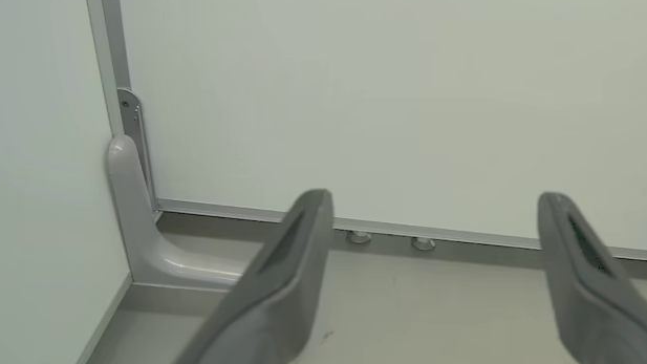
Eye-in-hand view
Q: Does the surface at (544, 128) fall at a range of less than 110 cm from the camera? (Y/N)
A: Y
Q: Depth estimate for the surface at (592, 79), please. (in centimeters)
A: roughly 56.2 cm
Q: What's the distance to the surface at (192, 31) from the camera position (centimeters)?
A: roughly 59.0 cm
